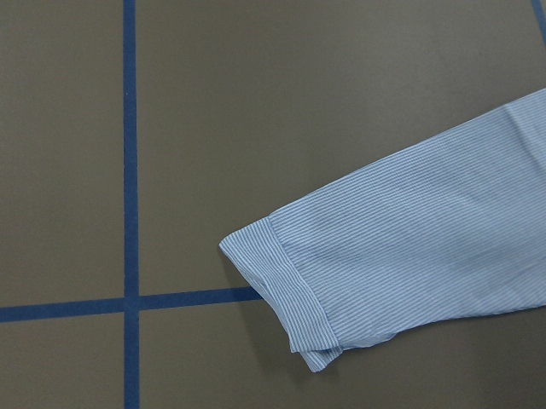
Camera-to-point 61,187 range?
296 mm
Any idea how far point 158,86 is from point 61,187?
110 mm
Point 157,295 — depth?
287 mm
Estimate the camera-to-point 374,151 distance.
338 mm
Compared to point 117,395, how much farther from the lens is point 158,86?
58 mm
